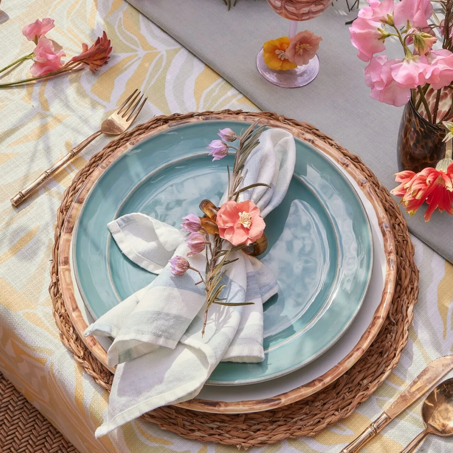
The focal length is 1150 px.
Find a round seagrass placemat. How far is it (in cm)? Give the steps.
Location: (299, 409)
Edges: (49, 290), (399, 357)
Span in the image = √((399 − 49)² + (357 − 290)²) = 356 px
Physical span ≈ 34.5 cm
Depth = focal length × physical span / span in the image = 1150 × 34.5 / 356 = 111.4 cm
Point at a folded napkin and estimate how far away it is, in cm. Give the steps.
Location: (180, 303)
Edges: (102, 435), (287, 133)
Span in the image = √((287 − 102)² + (435 − 133)²) = 354 px
Physical span ≈ 33.8 cm
Depth = focal length × physical span / span in the image = 1150 × 33.8 / 354 = 109.8 cm
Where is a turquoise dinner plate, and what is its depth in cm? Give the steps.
Location: (294, 242)
Edges: (92, 191), (367, 285)
Span in the image = √((367 − 92)² + (285 − 191)²) = 291 px
Physical span ≈ 29.9 cm
Depth = focal length × physical span / span in the image = 1150 × 29.9 / 291 = 118.2 cm
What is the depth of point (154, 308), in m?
1.099
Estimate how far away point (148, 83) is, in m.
1.341
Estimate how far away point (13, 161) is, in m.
1.261
